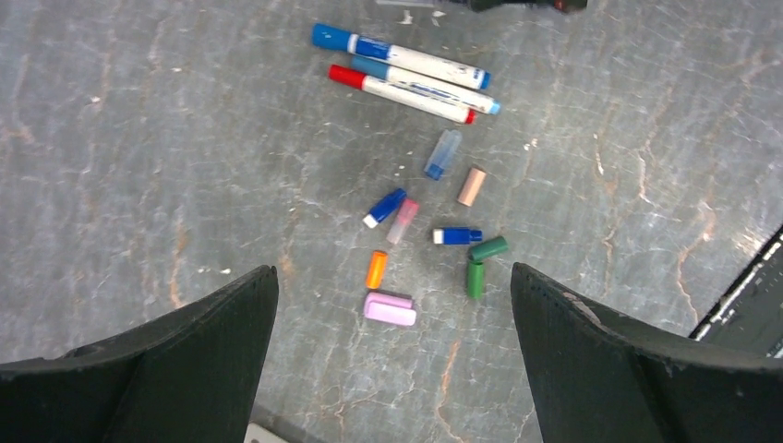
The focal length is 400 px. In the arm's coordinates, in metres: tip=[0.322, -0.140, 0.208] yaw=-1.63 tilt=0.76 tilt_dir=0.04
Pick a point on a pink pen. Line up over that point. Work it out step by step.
Pink pen: pixel (409, 208)
Where the gripper would land: (417, 215)
Error right in the image ≈ -0.006 m
Error up in the image ≈ 0.007 m
Image right, in the arm's axes = (cos(yaw), sin(yaw)) = (cos(-1.63), sin(-1.63)) = (-0.059, -0.998)
Image up, in the arm's axes = (-sin(yaw), cos(yaw)) = (0.998, -0.059)
Move = error right × image right + error up × image up = -0.006 × (-0.059, -0.998) + 0.007 × (0.998, -0.059) = (0.007, 0.006) m
New position = tip + move = (0.322, -0.140) + (0.007, 0.006) = (0.329, -0.134) m
Distance to move = √(0.007² + 0.006²) = 0.009 m
Lined up already (within 0.02 m)? 0.009 < 0.02, so yes
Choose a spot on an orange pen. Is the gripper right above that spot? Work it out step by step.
Orange pen: pixel (376, 269)
Where the gripper would land: (417, 215)
Error right in the image ≈ -0.035 m
Error up in the image ≈ -0.046 m
Image right, in the arm's axes = (cos(yaw), sin(yaw)) = (cos(-1.63), sin(-1.63)) = (-0.059, -0.998)
Image up, in the arm's axes = (-sin(yaw), cos(yaw)) = (0.998, -0.059)
Move = error right × image right + error up × image up = -0.035 × (-0.059, -0.998) + (-0.046) × (0.998, -0.059) = (-0.044, 0.038) m
New position = tip + move = (0.322, -0.140) + (-0.044, 0.038) = (0.278, -0.102) m
Distance to move = √((-0.044)² + 0.038²) = 0.058 m
Lined up (within 0.02 m)? 0.058 ≥ 0.02, so no
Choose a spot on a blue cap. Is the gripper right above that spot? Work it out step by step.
Blue cap: pixel (330, 37)
Where the gripper would land: (417, 215)
Error right in the image ≈ -0.066 m
Error up in the image ≈ 0.141 m
Image right, in the arm's axes = (cos(yaw), sin(yaw)) = (cos(-1.63), sin(-1.63)) = (-0.059, -0.998)
Image up, in the arm's axes = (-sin(yaw), cos(yaw)) = (0.998, -0.059)
Move = error right × image right + error up × image up = -0.066 × (-0.059, -0.998) + 0.141 × (0.998, -0.059) = (0.145, 0.058) m
New position = tip + move = (0.322, -0.140) + (0.145, 0.058) = (0.467, -0.082) m
Distance to move = √(0.145² + 0.058²) = 0.156 m
Lined up (within 0.02 m)? 0.156 ≥ 0.02, so no
